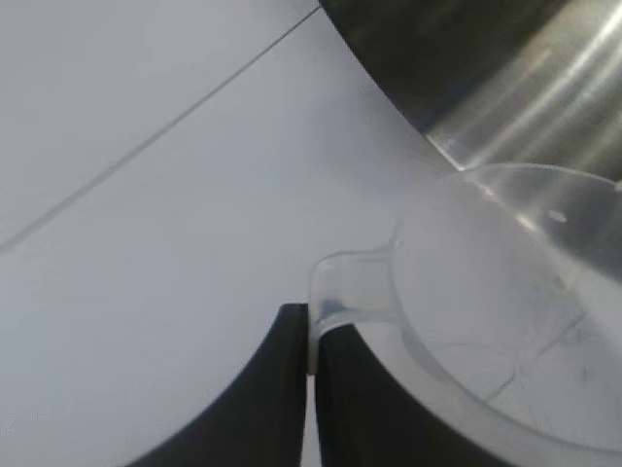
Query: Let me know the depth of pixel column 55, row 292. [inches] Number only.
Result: 17.6
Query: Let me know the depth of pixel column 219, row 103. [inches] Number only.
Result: 19.6
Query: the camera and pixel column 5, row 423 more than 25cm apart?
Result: Yep.
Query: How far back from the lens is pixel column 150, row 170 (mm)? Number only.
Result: 481
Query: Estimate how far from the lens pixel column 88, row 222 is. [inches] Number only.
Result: 18.2
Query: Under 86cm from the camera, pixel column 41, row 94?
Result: Yep.
